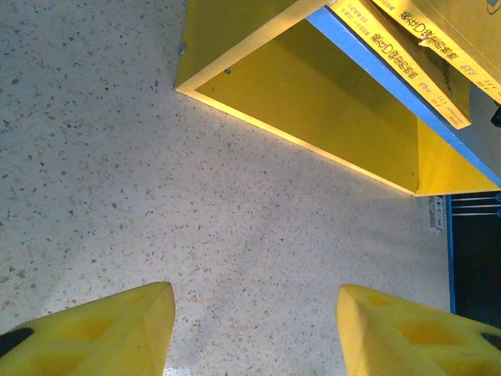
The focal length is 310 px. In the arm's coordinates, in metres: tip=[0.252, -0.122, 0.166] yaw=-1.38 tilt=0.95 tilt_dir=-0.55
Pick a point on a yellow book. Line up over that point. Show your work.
Yellow book: pixel (444, 88)
Spot straight below the gripper: (98, 265)
Offset right in the image ≈ 0.195 m
Offset up in the image ≈ 0.136 m
Image right, in the arm's axes = (cos(yaw), sin(yaw)) = (cos(-1.38), sin(-1.38)) = (0.190, -0.982)
Image up, in the arm's axes = (-sin(yaw), cos(yaw)) = (0.982, 0.190)
Move = offset right × image right + offset up × image up = 0.195 × (0.190, -0.982) + 0.136 × (0.982, 0.190) = (0.171, -0.166) m
New position = tip + move = (0.252, -0.122) + (0.171, -0.166) = (0.423, -0.288) m
Length of the move = √(0.171² + (-0.166)²) = 0.238 m
Lined up to begin with (within 0.02 m)? 0.238 ≥ 0.02, so no
